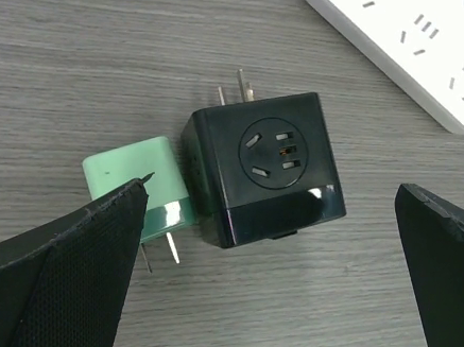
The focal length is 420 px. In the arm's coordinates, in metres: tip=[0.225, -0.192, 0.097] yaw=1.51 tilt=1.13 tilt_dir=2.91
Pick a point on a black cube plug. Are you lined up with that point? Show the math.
Black cube plug: at (263, 180)
Spot straight below the gripper: (254, 200)
Offset right in the image ≈ 0.004 m
Offset up in the image ≈ 0.008 m
Image right, in the arm's axes = (cos(yaw), sin(yaw)) = (cos(1.51), sin(1.51)) = (0.061, 0.998)
Image up, in the arm's axes = (-sin(yaw), cos(yaw)) = (-0.998, 0.061)
Move = offset right × image right + offset up × image up = 0.004 × (0.061, 0.998) + 0.008 × (-0.998, 0.061) = (-0.008, 0.004) m
Target = tip + move = (0.225, -0.192) + (-0.008, 0.004) = (0.217, -0.188) m
Length of the move = √((-0.008)² + 0.004²) = 0.009 m
Lined up (within 0.02 m)? 0.009 < 0.02, so yes
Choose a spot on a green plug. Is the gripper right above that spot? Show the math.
Green plug: at (112, 168)
Spot straight below the gripper: (254, 200)
Offset right in the image ≈ -0.057 m
Offset up in the image ≈ 0.016 m
Image right, in the arm's axes = (cos(yaw), sin(yaw)) = (cos(1.51), sin(1.51)) = (0.061, 0.998)
Image up, in the arm's axes = (-sin(yaw), cos(yaw)) = (-0.998, 0.061)
Move = offset right × image right + offset up × image up = -0.057 × (0.061, 0.998) + 0.016 × (-0.998, 0.061) = (-0.019, -0.056) m
Target = tip + move = (0.225, -0.192) + (-0.019, -0.056) = (0.206, -0.248) m
Length of the move = √((-0.019)² + (-0.056)²) = 0.059 m
Lined up (within 0.02 m)? 0.059 ≥ 0.02, so no
